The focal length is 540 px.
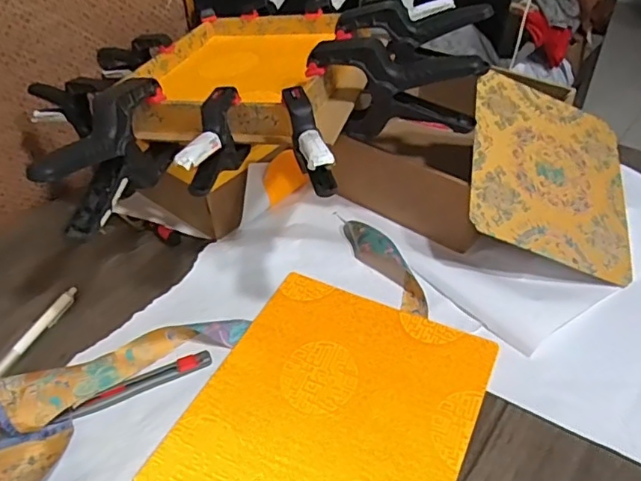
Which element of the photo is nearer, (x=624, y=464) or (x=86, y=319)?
(x=624, y=464)

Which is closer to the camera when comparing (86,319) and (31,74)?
(86,319)

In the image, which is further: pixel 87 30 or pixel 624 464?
pixel 87 30

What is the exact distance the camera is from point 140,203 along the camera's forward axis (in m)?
0.674

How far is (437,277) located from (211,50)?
40.6 centimetres

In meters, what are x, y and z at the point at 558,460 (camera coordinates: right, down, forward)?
(0.186, 0.172, 0.428)

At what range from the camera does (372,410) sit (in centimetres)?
46.7

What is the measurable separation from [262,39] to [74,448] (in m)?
0.514

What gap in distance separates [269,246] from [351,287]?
0.106m

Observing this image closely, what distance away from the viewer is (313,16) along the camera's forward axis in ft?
2.241

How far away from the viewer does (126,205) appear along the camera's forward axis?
2.177ft

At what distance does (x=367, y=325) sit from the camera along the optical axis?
53.3 centimetres

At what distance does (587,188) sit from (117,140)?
1.590 feet

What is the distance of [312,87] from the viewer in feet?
1.694

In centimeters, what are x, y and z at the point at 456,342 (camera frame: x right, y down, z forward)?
(12.7, 9.5, 51.1)

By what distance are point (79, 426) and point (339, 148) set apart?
0.388 metres

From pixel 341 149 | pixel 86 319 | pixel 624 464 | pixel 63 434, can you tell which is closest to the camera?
pixel 624 464

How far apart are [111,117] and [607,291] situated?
1.634 ft

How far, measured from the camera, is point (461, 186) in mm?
549

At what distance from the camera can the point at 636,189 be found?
0.618 meters

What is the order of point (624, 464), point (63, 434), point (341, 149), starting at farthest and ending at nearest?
point (341, 149) → point (63, 434) → point (624, 464)

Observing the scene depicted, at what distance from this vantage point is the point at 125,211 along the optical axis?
65.6 cm

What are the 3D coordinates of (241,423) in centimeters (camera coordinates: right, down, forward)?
(-6.7, 15.6, 46.5)
